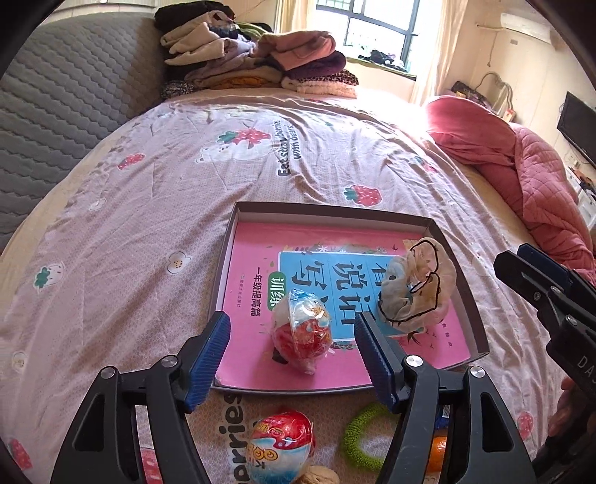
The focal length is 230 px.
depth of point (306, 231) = 12 inches
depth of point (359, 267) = 11 inches
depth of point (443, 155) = 20 inches
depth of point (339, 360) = 8 inches
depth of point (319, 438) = 6 inches
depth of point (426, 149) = 21 inches
